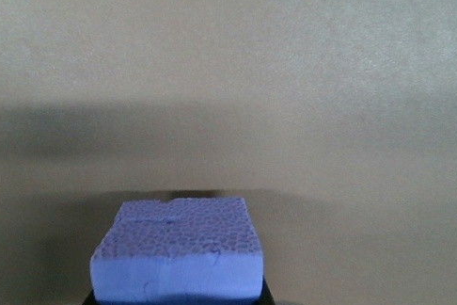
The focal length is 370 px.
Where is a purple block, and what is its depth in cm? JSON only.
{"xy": [178, 269], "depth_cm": 12.0}
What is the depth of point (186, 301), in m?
0.121
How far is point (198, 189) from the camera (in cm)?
20.1
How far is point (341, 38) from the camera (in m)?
0.183
